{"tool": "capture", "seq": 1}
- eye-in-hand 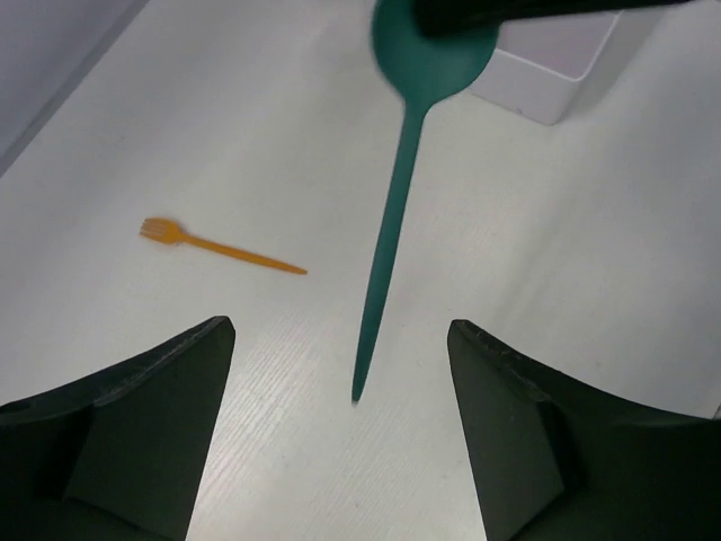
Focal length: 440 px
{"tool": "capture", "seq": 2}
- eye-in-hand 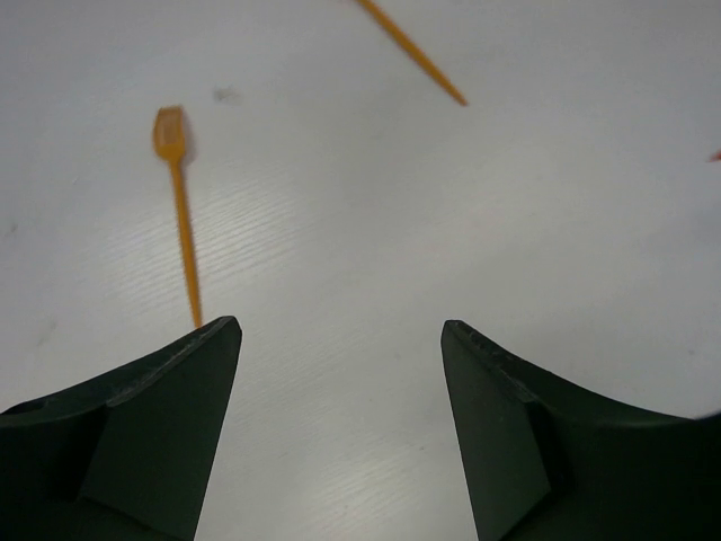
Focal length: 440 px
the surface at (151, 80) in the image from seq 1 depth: 476 millimeters
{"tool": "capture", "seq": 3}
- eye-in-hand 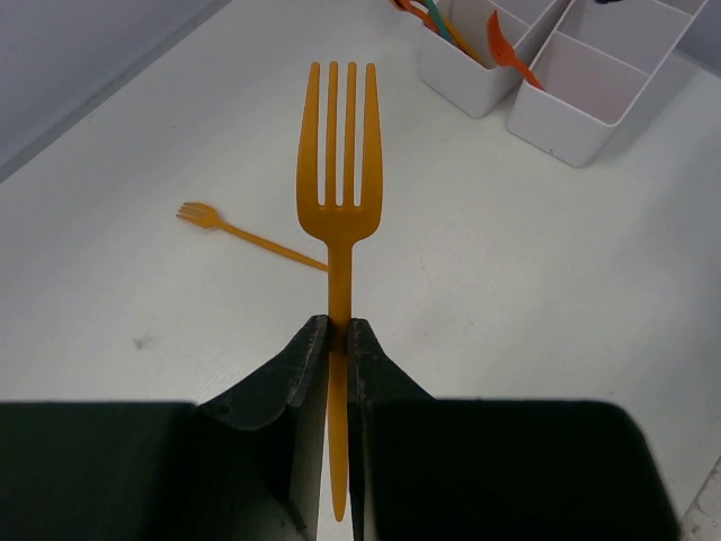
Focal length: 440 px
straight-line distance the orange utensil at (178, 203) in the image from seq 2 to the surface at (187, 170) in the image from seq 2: 26 millimeters
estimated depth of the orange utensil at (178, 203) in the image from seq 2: 333 millimeters
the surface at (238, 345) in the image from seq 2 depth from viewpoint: 152 millimeters
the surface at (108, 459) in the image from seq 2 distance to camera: 73 millimeters
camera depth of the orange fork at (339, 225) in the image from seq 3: 119 millimeters
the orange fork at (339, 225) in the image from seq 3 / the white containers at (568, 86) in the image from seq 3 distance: 417 millimeters
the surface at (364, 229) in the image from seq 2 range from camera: 337 millimeters
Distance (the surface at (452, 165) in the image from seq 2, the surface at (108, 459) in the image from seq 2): 315 millimeters
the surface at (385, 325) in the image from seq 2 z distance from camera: 335 millimeters
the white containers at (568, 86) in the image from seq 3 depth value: 431 millimeters
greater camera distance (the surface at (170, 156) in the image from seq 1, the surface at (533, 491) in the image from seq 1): the surface at (170, 156) in the image from seq 1
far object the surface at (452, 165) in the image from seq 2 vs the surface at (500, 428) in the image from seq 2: the surface at (452, 165) in the image from seq 2
